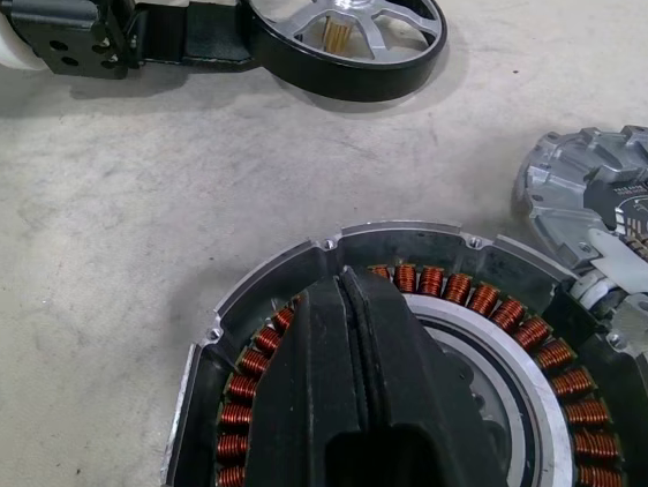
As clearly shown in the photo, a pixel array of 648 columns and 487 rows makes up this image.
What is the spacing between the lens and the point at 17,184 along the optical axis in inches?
7.04

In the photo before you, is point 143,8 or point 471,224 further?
point 143,8

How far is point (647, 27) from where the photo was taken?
0.191 metres

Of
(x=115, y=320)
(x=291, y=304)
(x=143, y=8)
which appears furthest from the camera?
(x=143, y=8)

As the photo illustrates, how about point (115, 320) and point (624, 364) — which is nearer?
point (624, 364)

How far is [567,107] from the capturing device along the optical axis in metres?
0.170

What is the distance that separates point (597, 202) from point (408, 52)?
105 millimetres

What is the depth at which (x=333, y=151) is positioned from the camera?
169 millimetres

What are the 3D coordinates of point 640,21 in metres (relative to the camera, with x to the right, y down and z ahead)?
(0.129, -0.090, 0.194)

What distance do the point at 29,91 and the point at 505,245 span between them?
0.229 meters

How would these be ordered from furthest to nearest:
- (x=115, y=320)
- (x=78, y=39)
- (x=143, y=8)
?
(x=143, y=8)
(x=78, y=39)
(x=115, y=320)

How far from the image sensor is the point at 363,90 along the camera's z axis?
0.599 feet

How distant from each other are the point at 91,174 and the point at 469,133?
145mm

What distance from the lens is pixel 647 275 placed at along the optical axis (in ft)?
0.338

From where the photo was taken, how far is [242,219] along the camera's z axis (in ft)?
0.507

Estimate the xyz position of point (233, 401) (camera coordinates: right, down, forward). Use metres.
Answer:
(-0.020, 0.035, 0.100)

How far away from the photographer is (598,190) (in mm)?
133

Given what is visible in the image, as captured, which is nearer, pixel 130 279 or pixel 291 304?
pixel 291 304

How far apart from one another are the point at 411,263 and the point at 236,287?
44mm

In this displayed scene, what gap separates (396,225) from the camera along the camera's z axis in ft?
0.377

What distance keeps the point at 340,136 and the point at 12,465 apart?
0.145 m

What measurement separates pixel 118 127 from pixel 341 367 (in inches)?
6.75

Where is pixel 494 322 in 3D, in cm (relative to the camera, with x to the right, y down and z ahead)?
(3.9, 1.8, 10.5)
